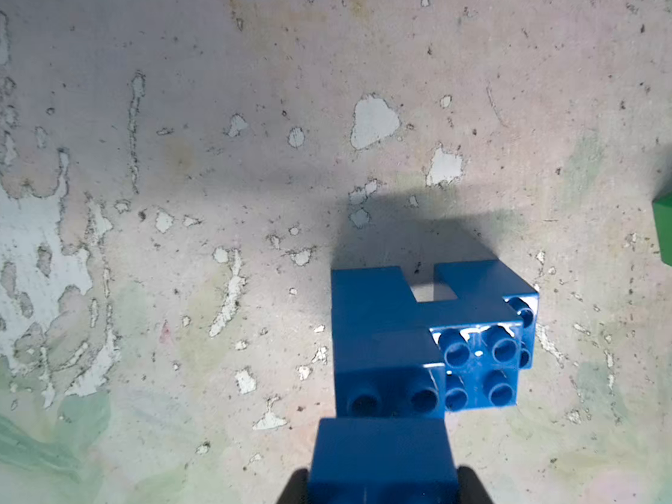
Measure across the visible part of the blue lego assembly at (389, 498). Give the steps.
Actual size ≈ 3.0 cm
Endpoints: (308, 498), (457, 498)
Apparent size = 457 - 308 = 149 px
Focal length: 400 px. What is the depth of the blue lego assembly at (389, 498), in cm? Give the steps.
Depth = focal length * actual size / apparent size = 400 * 3.0 / 149 = 8.1 cm
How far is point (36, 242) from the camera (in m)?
0.161
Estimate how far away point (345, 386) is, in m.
0.116
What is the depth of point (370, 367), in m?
0.116
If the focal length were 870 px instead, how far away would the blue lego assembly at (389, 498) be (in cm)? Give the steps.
Depth = focal length * actual size / apparent size = 870 * 3.0 / 149 = 17.5 cm
